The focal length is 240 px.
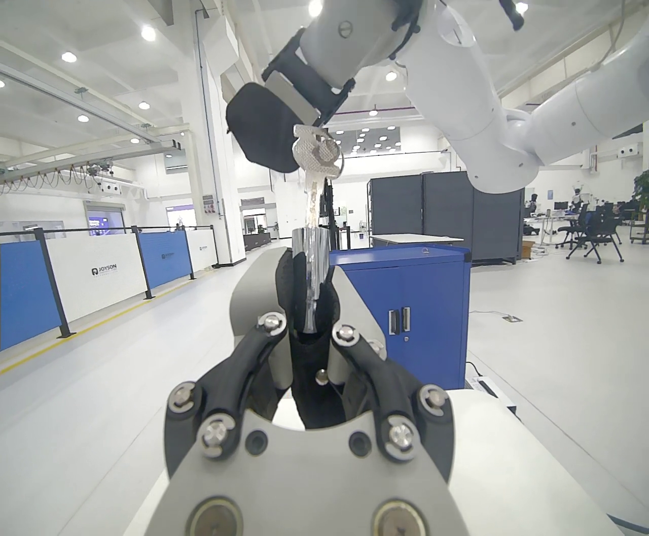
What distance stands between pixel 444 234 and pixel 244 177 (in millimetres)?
5700

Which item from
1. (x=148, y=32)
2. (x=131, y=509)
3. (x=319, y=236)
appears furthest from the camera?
(x=148, y=32)

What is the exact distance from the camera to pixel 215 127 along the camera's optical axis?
4.86m

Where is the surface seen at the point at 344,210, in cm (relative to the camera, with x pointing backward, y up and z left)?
(-629.9, 160.3, -86.7)

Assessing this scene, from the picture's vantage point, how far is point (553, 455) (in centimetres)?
88.8

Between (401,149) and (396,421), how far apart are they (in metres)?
7.65

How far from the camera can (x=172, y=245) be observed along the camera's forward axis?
4484 mm

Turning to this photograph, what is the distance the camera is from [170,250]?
174.23 inches

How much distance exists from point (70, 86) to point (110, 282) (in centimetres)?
380.2

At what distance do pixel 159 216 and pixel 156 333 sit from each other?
487.9cm

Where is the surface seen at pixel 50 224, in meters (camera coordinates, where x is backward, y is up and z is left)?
(-4.263, 0.914, 4.938)

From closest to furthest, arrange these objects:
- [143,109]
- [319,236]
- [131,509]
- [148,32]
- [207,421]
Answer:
[207,421] → [319,236] → [131,509] → [148,32] → [143,109]

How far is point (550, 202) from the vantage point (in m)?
5.38

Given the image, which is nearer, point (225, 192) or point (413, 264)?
point (413, 264)

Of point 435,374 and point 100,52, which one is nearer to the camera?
point 435,374

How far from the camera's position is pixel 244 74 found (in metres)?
4.78

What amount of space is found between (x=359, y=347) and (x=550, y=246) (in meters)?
7.03

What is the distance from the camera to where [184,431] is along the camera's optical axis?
62 millimetres

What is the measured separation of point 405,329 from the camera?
104.3 centimetres

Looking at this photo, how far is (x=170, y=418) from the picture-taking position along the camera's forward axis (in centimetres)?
6.4

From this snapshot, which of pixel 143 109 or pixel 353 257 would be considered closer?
pixel 353 257

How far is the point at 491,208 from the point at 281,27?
16.354 ft

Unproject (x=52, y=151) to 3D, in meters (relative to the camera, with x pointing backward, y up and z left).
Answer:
(-4.853, 2.660, 5.679)
